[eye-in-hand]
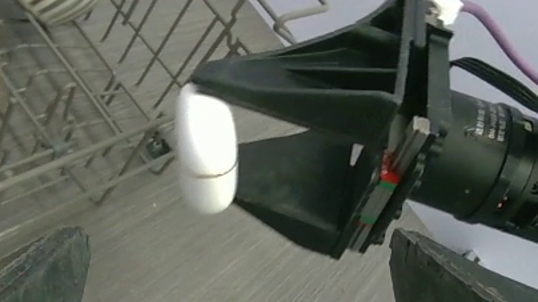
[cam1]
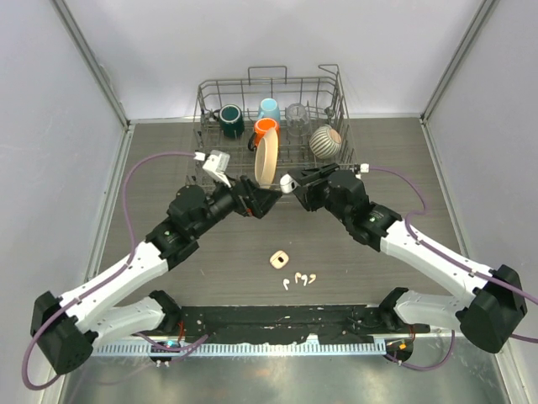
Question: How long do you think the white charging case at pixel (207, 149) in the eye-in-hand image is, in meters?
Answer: 0.046 m

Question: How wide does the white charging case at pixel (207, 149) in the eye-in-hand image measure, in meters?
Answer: 0.023 m

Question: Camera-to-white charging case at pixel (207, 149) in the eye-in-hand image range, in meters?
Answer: 0.192 m

